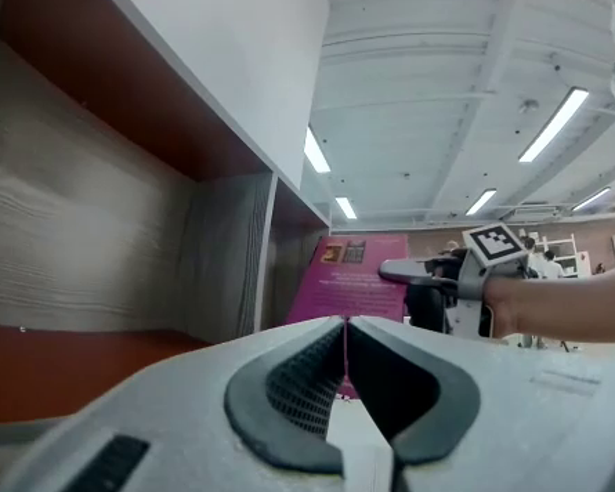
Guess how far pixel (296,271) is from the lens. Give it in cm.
roughly 48.5 cm
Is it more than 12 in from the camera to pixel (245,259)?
no
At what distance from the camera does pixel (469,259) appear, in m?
roughly 0.195 m
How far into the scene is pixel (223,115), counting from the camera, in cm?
roughly 16.0 cm
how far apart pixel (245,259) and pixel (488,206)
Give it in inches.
roughly 202.7 in
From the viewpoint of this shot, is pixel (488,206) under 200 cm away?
no
